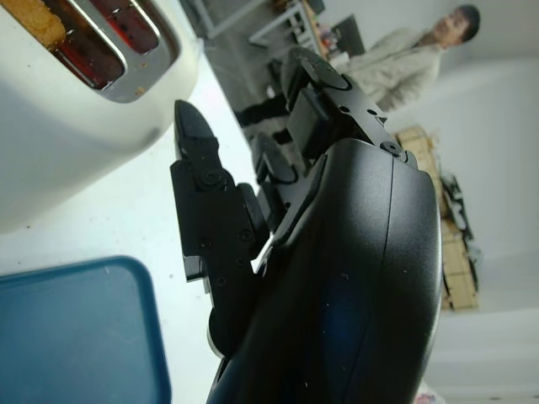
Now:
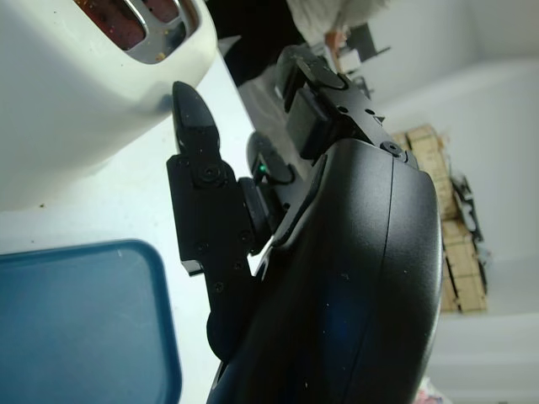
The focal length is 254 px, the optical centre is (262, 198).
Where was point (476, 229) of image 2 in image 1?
[466, 228]
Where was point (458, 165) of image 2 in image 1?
[448, 165]
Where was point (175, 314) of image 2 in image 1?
[164, 327]
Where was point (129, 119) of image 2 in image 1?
[107, 157]
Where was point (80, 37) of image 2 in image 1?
[56, 87]
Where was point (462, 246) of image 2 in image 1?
[453, 244]
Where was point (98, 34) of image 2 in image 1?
[75, 81]
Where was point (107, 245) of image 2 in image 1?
[94, 262]
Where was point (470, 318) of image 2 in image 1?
[462, 315]
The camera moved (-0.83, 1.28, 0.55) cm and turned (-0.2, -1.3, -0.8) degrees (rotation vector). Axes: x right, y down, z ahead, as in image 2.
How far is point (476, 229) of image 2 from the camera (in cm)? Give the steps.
In image 1: (466, 228)
Lens distortion: small
With the camera's turn undone = (466, 228) rotated by (0.2, 1.3, 0.8) degrees = (475, 231)
Shift in y = 231 − 229 = 2 px, too small to triangulate
Depth ≈ 267.6 cm
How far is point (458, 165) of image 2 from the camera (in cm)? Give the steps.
In image 1: (448, 165)
Lens distortion: small
With the camera's turn undone = (448, 165) rotated by (0.2, 1.3, 0.8) degrees = (458, 166)
Shift in y = 166 − 165 = 1 px, too small to triangulate
Depth ≈ 290.1 cm
